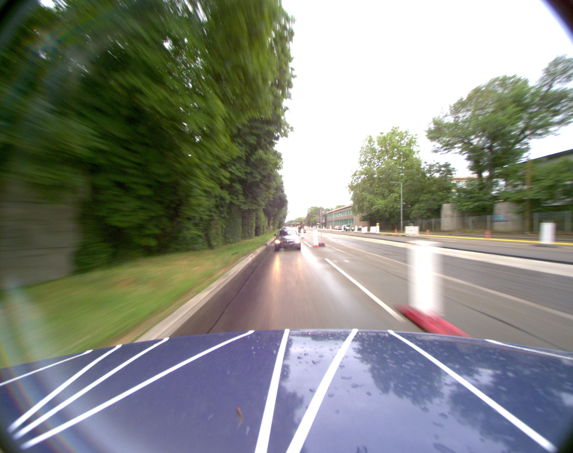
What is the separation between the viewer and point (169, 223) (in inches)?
460

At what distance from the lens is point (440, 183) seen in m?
38.8

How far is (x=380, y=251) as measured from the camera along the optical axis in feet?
42.3

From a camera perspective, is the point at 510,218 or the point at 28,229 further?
the point at 510,218

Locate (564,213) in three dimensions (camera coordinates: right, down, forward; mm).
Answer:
(27130, -1486, 19729)

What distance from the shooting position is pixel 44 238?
6660mm

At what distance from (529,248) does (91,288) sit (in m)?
19.5

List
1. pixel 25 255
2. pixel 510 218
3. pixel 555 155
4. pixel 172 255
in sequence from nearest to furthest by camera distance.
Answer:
pixel 25 255
pixel 172 255
pixel 510 218
pixel 555 155

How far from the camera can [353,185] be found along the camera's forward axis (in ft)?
179

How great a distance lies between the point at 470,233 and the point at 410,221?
15363 millimetres

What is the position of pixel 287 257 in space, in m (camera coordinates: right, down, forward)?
(0.02, 1.64, 11.62)

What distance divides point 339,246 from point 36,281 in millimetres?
15971

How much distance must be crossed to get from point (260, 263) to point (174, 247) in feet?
19.3

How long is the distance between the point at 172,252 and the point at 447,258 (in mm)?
14608

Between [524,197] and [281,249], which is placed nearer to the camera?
[281,249]

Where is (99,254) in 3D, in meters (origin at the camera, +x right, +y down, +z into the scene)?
(-6.83, 0.95, 7.32)

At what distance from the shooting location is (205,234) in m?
12.8

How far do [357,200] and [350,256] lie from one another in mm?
53173

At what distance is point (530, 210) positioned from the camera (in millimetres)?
23290

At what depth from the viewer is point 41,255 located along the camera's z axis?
6.62m

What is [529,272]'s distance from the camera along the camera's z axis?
667 cm

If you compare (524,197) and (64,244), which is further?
(524,197)

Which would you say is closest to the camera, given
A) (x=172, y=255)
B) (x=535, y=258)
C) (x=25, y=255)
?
(x=25, y=255)
